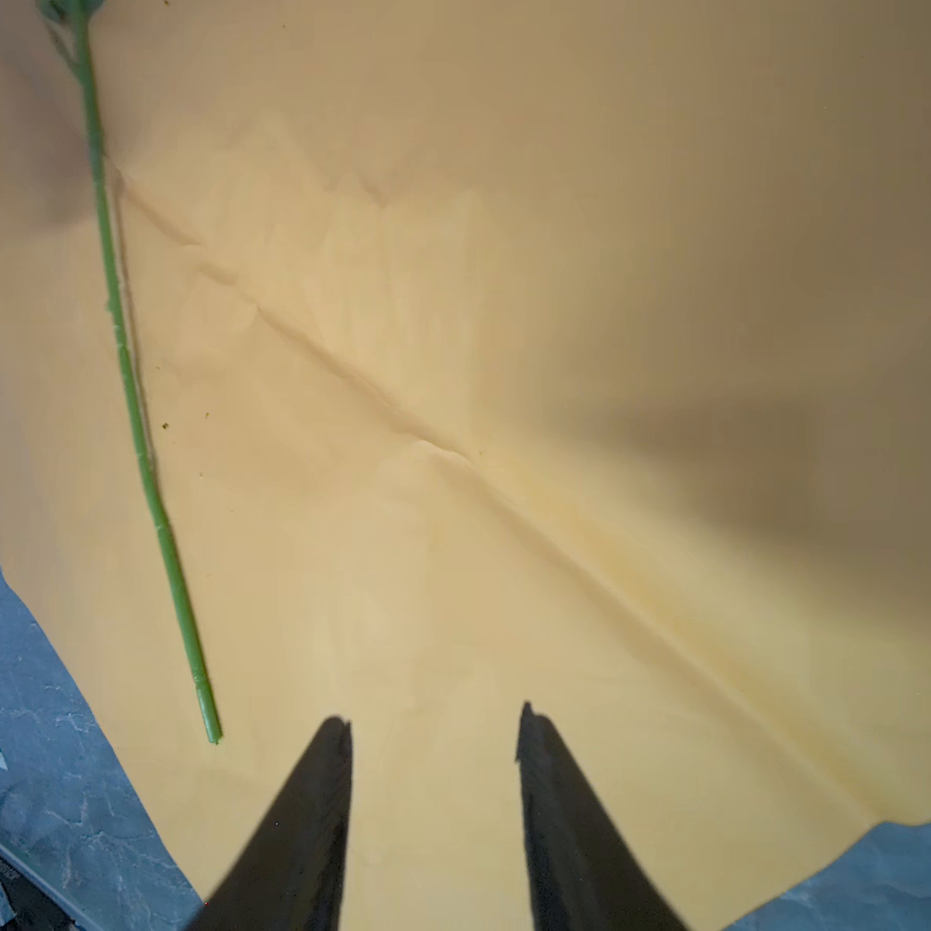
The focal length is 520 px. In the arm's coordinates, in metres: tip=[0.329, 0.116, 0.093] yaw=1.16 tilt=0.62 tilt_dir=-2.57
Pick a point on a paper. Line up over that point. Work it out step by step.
Paper: pixel (655, 337)
Spot straight below the gripper: (557, 592)
Gap right in the picture ≈ 0.024 m
Gap up in the picture ≈ 0.072 m
Picture right, in the arm's axes = (cos(yaw), sin(yaw)) = (cos(1.16), sin(1.16)) = (0.399, 0.917)
Picture up, in the arm's axes = (-sin(yaw), cos(yaw)) = (-0.917, 0.399)
Move = gap right × picture right + gap up × picture up = 0.024 × (0.399, 0.917) + 0.072 × (-0.917, 0.399) = (-0.056, 0.051) m
Goal = tip + move = (0.329, 0.116) + (-0.056, 0.051) = (0.273, 0.167) m
Length of the move = √((-0.056)² + 0.051²) = 0.076 m
Lined up before moving (within 0.02 m)? 0.076 ≥ 0.02, so no
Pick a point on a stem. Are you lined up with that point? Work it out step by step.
Stem: pixel (92, 102)
Spot straight below the gripper: (557, 592)
Gap right in the picture ≈ -0.227 m
Gap up in the picture ≈ 0.181 m
Picture right, in the arm's axes = (cos(yaw), sin(yaw)) = (cos(1.16), sin(1.16)) = (0.399, 0.917)
Picture up, in the arm's axes = (-sin(yaw), cos(yaw)) = (-0.917, 0.399)
Move = gap right × picture right + gap up × picture up = -0.227 × (0.399, 0.917) + 0.181 × (-0.917, 0.399) = (-0.257, -0.136) m
Goal = tip + move = (0.329, 0.116) + (-0.257, -0.136) = (0.072, -0.020) m
Length of the move = √((-0.257)² + (-0.136)²) = 0.291 m
Lined up (within 0.02 m)? 0.291 ≥ 0.02, so no
